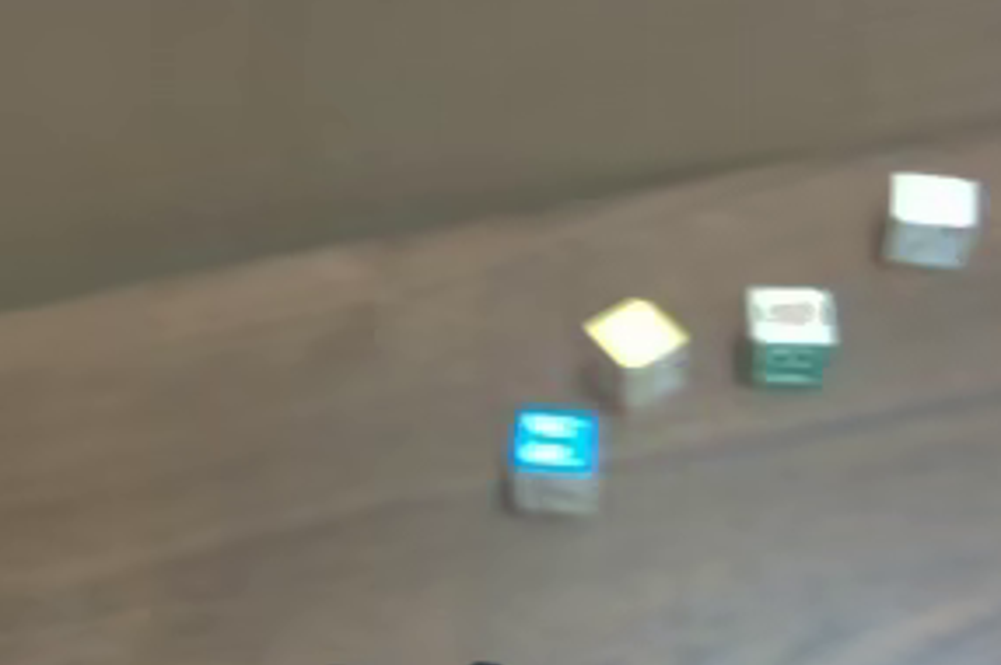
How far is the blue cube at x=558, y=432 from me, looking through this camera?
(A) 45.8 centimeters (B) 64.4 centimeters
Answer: (A)
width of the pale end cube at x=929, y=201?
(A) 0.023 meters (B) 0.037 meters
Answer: (B)
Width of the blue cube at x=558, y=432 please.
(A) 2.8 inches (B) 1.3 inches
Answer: (B)
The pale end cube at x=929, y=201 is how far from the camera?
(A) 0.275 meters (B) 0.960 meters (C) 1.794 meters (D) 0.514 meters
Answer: (D)
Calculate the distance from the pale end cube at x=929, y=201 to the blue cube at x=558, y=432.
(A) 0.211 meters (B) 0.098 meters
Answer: (A)
